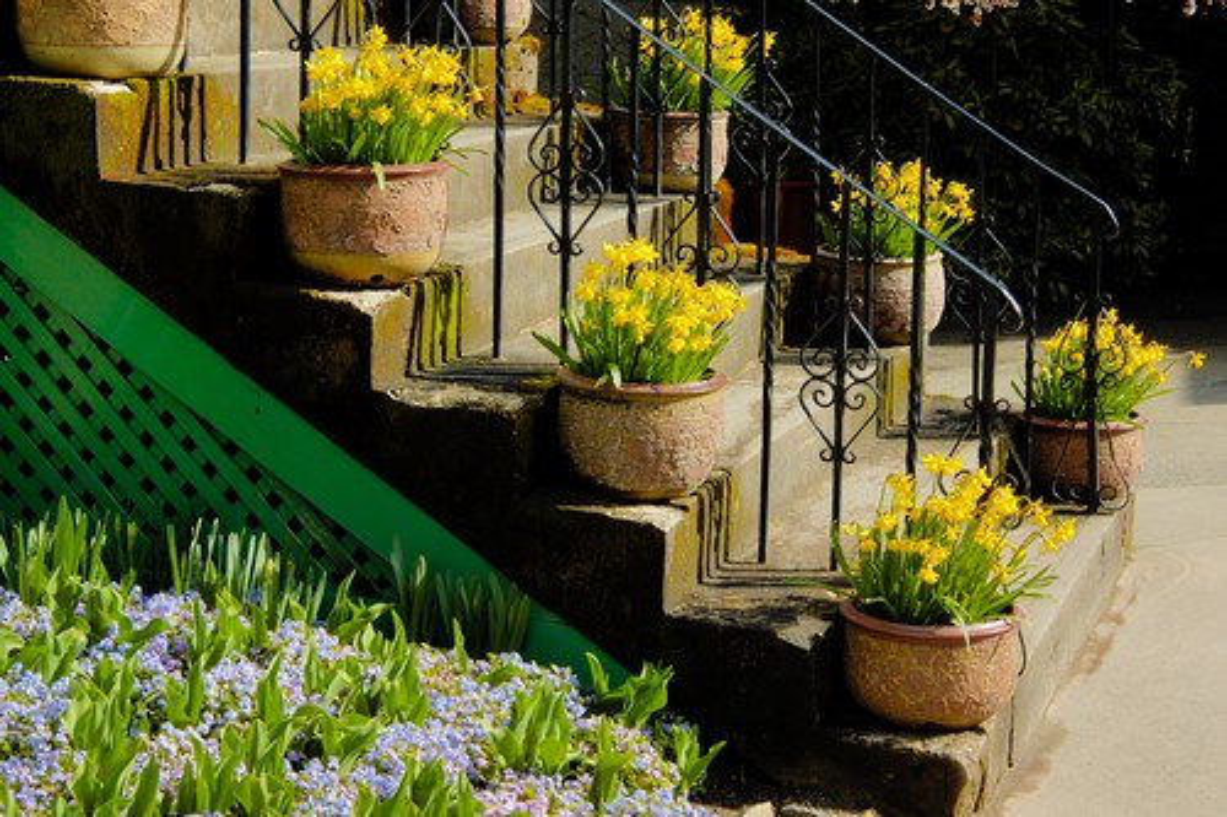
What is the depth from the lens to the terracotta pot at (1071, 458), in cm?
1090.5
